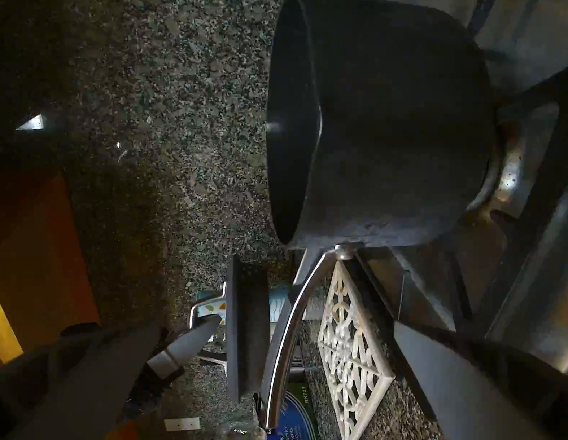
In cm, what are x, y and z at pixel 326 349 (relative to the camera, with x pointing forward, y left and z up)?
(48.5, -6.1, -18.3)

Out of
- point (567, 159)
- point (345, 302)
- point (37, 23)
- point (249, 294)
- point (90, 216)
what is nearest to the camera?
point (567, 159)

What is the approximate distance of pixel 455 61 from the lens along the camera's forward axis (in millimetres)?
157

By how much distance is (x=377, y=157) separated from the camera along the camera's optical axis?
15.2cm

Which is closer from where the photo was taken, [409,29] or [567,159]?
[567,159]

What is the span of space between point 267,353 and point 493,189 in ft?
0.712

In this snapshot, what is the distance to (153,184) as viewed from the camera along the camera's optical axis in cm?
65.3

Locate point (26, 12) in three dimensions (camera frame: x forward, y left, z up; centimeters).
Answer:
(47.4, 40.3, 33.0)

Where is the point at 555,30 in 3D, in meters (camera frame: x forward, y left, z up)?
(0.138, -0.123, 0.086)

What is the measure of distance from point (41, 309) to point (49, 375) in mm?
572

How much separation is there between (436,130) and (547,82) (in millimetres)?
50

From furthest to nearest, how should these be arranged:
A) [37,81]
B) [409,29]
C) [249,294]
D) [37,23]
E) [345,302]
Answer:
[37,81] → [37,23] → [345,302] → [249,294] → [409,29]

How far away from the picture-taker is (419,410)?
28.2 cm

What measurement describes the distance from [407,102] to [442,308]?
15.8 cm

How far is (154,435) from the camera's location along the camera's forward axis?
104.1 cm

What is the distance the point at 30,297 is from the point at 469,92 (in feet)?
1.964

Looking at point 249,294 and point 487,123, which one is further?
point 249,294

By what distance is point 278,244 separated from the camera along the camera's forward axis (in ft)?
2.521

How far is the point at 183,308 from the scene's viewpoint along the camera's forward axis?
813 mm

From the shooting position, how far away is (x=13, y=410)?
59 mm

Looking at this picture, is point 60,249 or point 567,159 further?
point 60,249

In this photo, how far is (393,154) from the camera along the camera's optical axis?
153 millimetres

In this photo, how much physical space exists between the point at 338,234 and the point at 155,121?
1.715 feet
